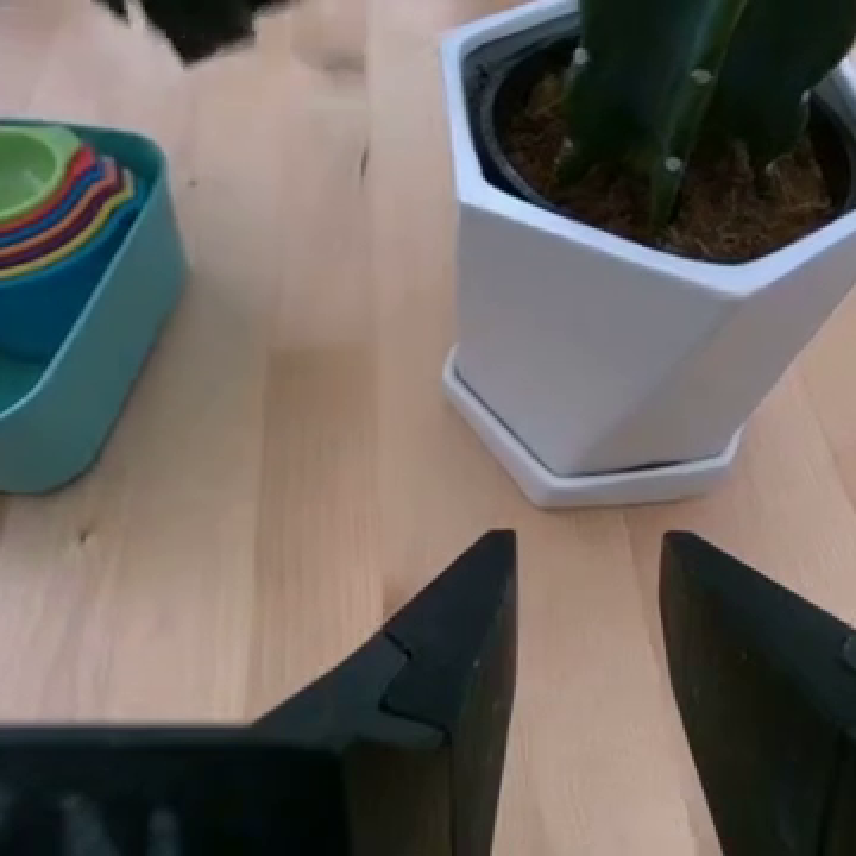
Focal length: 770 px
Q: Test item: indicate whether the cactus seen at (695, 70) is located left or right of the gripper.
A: Right, judging by the image.
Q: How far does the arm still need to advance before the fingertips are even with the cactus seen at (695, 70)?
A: The cactus seen at (695, 70): 100 mm.
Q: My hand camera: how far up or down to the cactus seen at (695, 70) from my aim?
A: Jog 70 mm up.
